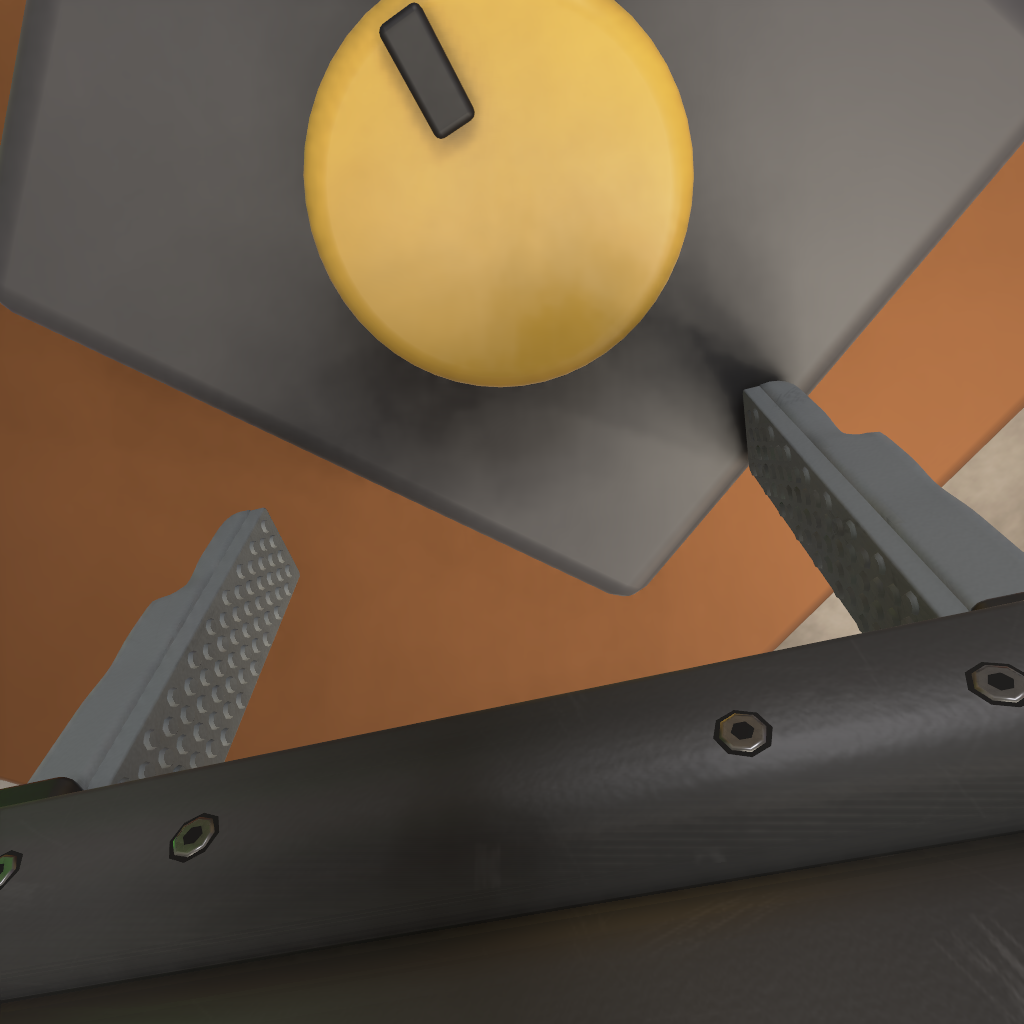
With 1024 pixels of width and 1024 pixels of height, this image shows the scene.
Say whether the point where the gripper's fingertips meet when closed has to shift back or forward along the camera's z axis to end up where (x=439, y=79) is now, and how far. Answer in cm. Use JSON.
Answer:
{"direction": "back", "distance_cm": 6.7}

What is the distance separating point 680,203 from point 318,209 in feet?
0.168

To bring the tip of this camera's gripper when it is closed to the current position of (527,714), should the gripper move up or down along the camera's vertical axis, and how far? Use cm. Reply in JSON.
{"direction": "down", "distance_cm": 2.5}

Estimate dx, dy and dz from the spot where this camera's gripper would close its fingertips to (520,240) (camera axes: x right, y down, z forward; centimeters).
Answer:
(0.3, -3.4, -5.5)

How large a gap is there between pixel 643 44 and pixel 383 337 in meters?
0.053

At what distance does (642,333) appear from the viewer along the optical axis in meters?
0.136

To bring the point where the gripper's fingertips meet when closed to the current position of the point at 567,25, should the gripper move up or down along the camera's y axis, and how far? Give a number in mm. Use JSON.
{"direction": "up", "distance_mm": 55}

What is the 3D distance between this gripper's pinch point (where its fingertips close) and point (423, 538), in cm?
7.2

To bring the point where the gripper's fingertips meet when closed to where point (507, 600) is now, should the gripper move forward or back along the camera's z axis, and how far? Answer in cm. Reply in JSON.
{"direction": "forward", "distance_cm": 7.9}

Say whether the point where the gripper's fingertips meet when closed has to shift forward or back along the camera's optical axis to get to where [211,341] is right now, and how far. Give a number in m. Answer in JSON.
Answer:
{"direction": "back", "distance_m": 0.018}

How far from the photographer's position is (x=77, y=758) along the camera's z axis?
3.75 inches

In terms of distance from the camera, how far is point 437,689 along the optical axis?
0.252 m

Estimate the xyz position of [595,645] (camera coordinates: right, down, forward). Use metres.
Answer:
(0.030, 0.048, 0.243)

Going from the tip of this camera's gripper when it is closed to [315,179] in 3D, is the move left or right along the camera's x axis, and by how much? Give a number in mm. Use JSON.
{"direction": "left", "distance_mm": 26}

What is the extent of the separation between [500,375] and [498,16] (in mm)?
47

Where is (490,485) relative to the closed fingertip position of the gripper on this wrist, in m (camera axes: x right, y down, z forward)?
(-0.003, -0.001, 0.000)

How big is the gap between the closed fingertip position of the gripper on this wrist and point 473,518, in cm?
1.2

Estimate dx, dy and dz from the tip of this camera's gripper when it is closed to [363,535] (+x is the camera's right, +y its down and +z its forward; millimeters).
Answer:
(-46, 13, 64)

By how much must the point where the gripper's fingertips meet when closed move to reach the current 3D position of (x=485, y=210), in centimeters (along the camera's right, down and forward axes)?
(-0.2, -3.7, -5.7)

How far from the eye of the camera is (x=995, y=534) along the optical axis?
8.7 centimetres
